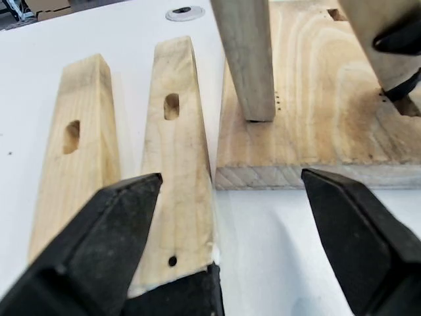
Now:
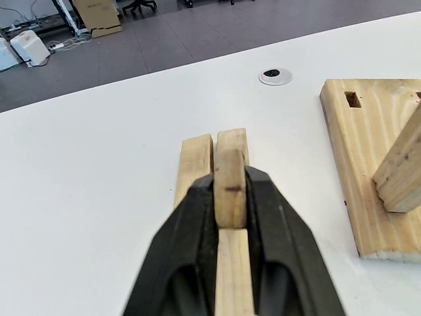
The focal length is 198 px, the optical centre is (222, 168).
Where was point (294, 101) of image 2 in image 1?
[197, 34]
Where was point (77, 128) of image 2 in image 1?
out of view
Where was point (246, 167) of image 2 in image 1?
on the gripper
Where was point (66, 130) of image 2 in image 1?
out of view
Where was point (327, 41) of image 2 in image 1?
out of view
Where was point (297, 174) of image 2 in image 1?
hidden
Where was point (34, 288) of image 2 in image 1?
out of view
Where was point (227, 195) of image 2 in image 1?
moved
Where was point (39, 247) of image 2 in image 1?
out of view
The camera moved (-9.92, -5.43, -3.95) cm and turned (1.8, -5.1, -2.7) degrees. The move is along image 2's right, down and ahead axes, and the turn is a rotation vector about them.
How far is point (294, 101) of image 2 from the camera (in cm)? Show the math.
Match in image 1: (197, 34)
Lens distortion: small
With the camera's turn undone = (197, 34) rotated by (-1.8, 5.1, 2.7) degrees = (221, 43)
Shift in x = 221 − 294 = -73 px
Pixels from centre = 221 − 222 = -1 px
Depth = (focal length × move right − pixels from centre × move ahead) / shift = (198 × (-9.92) − (-1) × (-3.95)) / (-73) = (-1964.16 − 3.95) / (-73) = -1968.11 / (-73) = 27.0 cm
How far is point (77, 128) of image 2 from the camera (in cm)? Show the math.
Match in image 1: out of view, so can't triangulate
Depth by eye ≈ 27.8 cm
